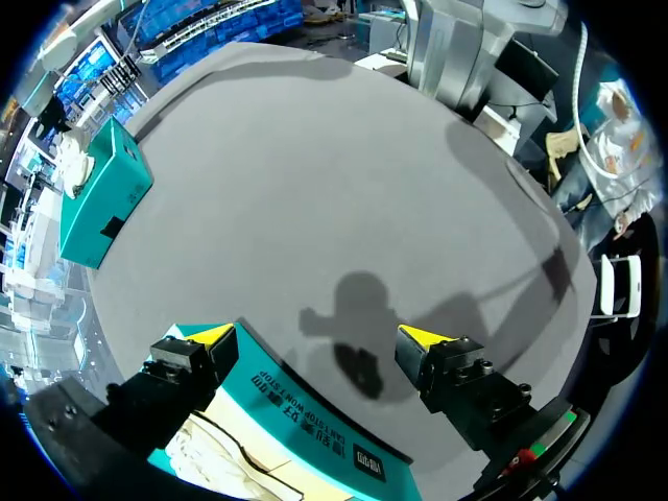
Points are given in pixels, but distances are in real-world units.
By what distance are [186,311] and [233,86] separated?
59.8 cm

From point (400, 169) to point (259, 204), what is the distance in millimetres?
243

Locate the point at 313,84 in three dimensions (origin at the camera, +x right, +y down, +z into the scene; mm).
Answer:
(-33, -406, 428)

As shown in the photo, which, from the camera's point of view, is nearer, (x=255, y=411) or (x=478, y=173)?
(x=255, y=411)

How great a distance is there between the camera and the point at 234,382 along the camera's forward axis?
168 millimetres

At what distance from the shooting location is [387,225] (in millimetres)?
320

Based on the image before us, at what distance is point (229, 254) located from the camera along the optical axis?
1.071 ft

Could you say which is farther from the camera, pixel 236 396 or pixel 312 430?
pixel 312 430

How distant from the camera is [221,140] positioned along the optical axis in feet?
1.306

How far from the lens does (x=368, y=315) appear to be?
28.8cm

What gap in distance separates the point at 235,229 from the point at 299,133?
0.716 ft

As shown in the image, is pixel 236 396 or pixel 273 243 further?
pixel 273 243

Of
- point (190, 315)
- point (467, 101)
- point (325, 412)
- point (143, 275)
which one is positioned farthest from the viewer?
point (467, 101)

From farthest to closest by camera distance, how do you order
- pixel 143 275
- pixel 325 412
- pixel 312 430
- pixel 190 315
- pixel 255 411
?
1. pixel 143 275
2. pixel 190 315
3. pixel 325 412
4. pixel 312 430
5. pixel 255 411

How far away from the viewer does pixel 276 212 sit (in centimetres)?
33.9

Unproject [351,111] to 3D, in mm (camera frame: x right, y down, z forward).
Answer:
(49, -287, 390)

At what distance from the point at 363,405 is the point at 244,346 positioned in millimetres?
184

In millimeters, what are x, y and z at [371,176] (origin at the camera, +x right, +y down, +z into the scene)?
(72, -120, 344)

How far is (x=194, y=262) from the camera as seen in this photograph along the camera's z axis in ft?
1.074

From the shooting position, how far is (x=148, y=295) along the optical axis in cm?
31.7

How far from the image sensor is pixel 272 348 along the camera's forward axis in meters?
0.284

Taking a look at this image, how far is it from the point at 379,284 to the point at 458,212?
184 mm

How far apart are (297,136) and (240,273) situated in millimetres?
272
